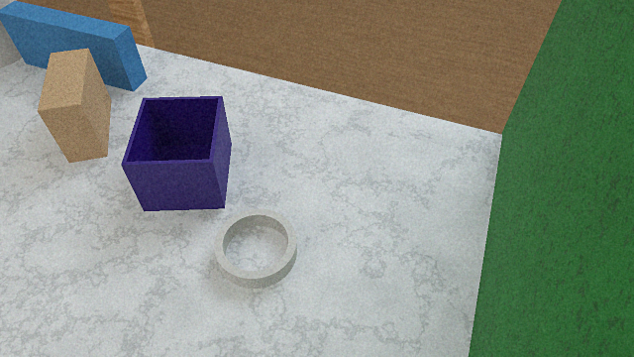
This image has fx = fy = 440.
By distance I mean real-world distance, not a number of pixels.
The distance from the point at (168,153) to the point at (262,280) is 254 mm.
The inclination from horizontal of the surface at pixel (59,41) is 90°.
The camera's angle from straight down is 41°.
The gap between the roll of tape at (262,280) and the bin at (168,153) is 33 mm.
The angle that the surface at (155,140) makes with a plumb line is 1°.
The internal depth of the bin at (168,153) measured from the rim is 84 mm.
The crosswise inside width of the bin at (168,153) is 94 mm.
